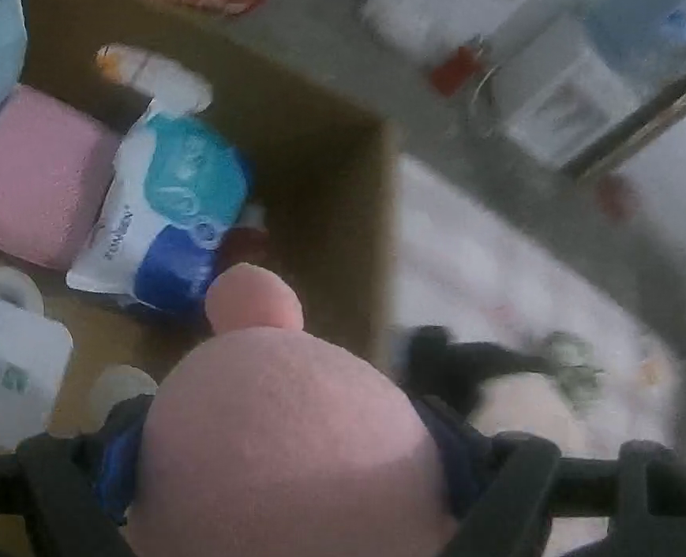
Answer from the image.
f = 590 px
How far does the open cardboard box at (361, 221) lie from the point of view of this shot? Report lengths in cm. Number only. 32.8
What's the 3D distance the open cardboard box at (361, 221) to the spot at (592, 297)? Report lengths in cm. Number only. 39.2
Between the spot at (487, 533) and the spot at (530, 8), what's the distance? Report lengths in cm. Number only. 183.7
Is the spot at (228, 405) nearer than 7 cm to the camera or not? (yes/no) no
camera to the spot at (530, 8) longer than camera to the spot at (592, 297)? (yes/no) yes
Quick one: depth of the spot at (487, 533)? Report lengths in cm. Number only. 7.2
how much farther is the spot at (583, 16) compared to the spot at (279, 247)
Report lengths in cm. Number only. 112.5
Estimate the distance from the camera to the spot at (45, 46). Report lengths in cm. Number only. 31.3
